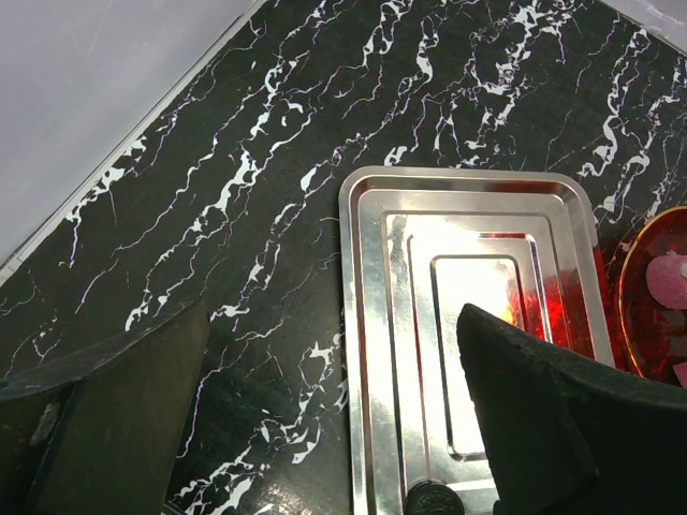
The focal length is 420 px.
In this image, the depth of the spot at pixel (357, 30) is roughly 44.8 cm.
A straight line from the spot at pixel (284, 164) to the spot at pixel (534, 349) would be 32.9 cm long.
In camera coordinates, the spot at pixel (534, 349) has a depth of 10.0 cm.
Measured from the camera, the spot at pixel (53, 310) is 33.2 cm away.
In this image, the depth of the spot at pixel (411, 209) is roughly 40.0 cm.
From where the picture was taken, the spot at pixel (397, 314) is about 37.2 cm away.
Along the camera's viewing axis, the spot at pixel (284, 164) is 39.4 cm out.
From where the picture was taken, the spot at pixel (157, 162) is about 37.6 cm away.
